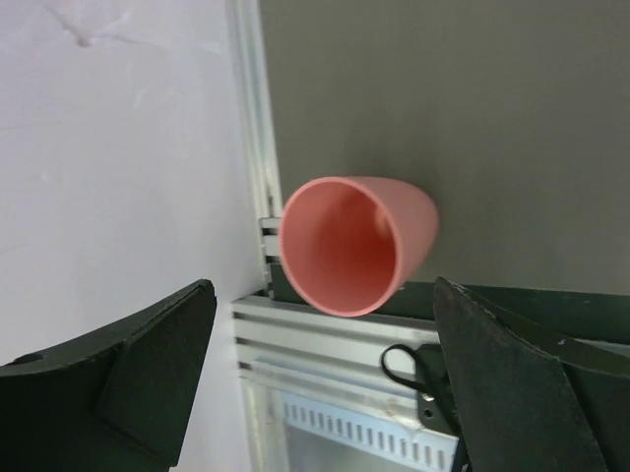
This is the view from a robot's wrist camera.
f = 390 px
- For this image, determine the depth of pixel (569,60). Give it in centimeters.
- Looks like 22.0 cm.
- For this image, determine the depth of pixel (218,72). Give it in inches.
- It's 16.1 in away.
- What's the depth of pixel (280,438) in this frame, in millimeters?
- I'd say 420 mm.
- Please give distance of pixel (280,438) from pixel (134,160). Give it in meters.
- My estimate is 0.323 m.
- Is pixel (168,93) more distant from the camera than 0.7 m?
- No.
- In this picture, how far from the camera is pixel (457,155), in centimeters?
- Its depth is about 26.5 cm.
